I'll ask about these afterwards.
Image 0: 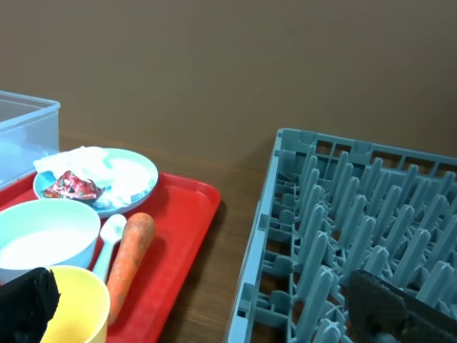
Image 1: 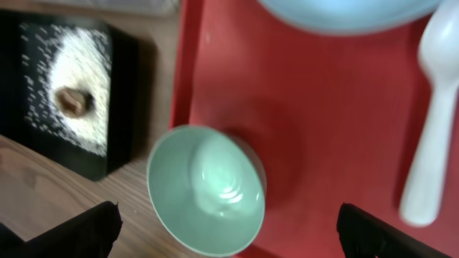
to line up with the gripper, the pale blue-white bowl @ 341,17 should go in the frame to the left.
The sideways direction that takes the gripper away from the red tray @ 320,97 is left.
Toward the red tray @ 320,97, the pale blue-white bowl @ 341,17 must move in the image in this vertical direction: down.
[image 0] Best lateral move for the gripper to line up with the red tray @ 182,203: left.
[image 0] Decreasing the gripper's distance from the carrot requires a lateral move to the left.
